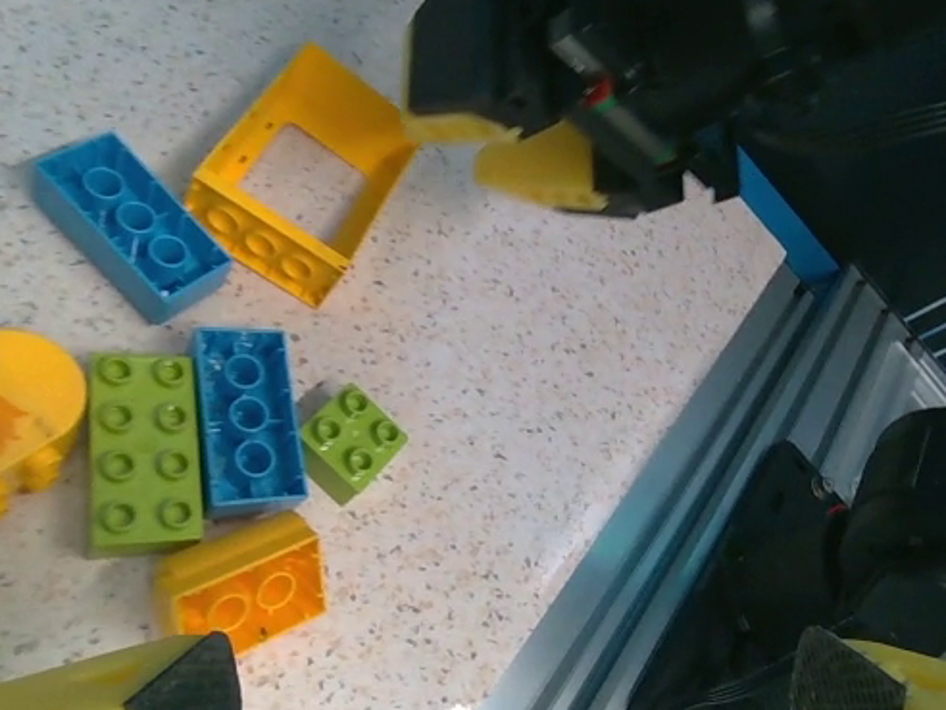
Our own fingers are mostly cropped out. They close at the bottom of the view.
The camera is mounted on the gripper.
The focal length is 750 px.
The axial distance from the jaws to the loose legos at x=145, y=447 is 13.4 cm.
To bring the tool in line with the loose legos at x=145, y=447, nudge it left.
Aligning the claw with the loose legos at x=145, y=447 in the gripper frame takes 11.8 cm left and 4.7 cm down.
